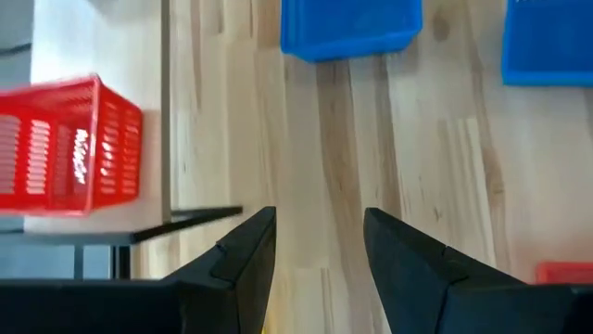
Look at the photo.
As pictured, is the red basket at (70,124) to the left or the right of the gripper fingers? Left.
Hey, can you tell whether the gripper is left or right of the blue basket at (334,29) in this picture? Left.
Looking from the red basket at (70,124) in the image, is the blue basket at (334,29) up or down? Up.
